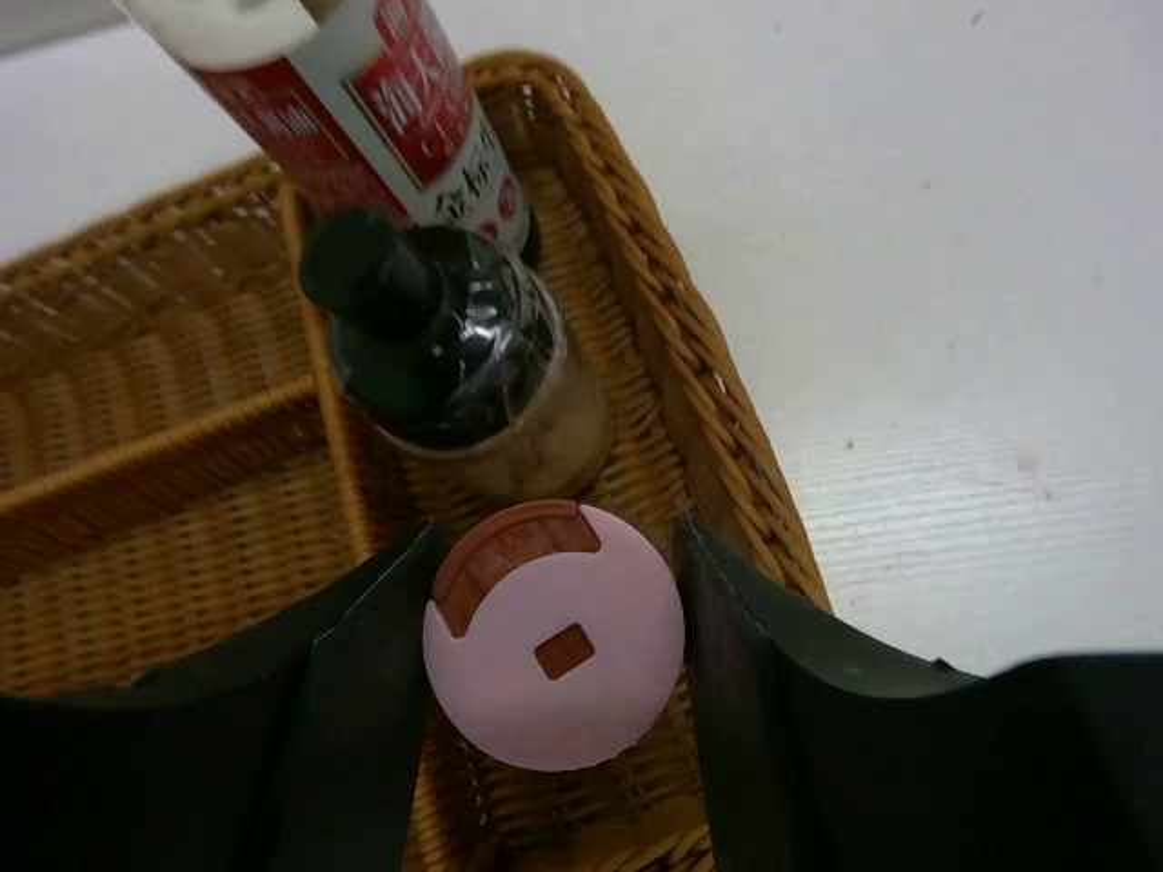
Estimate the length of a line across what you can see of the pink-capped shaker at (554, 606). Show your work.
Real size ≈ 4.4 cm
Edge pixels: (554, 502), (554, 769)
Size in pixels = 769 − 502 = 267 px
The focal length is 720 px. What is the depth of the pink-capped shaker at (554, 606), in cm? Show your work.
Distance = focal length × real size ÷ size in pixels = 720 × 4.4 ÷ 267 = 11.9 cm
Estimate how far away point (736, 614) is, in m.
0.091
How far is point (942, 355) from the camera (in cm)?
27.5
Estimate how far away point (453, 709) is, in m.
0.118
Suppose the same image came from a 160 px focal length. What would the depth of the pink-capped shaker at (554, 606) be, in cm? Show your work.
Distance = focal length × real size ÷ size in pixels = 160 × 4.4 ÷ 267 = 2.6 cm
